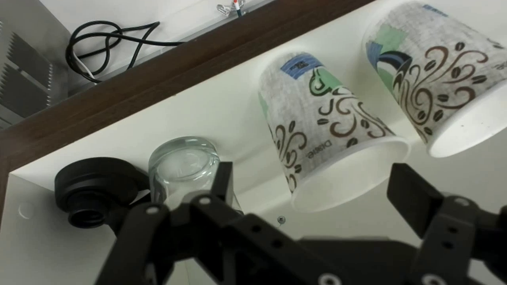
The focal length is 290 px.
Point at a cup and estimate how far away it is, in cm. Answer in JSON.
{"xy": [340, 149], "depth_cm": 17.2}
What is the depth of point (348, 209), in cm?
44.7
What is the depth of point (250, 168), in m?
0.366
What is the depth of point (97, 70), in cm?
76.0
